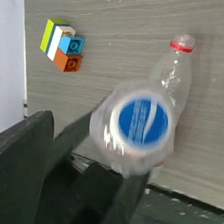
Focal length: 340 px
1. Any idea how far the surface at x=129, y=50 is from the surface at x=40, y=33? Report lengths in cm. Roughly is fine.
approximately 26 cm
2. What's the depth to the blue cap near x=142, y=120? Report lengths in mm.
approximately 214 mm
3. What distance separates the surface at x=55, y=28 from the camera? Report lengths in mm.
approximately 617 mm
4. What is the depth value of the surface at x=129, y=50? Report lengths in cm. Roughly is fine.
approximately 54 cm
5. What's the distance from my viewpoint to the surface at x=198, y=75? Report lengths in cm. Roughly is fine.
approximately 45 cm
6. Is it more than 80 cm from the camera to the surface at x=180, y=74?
no
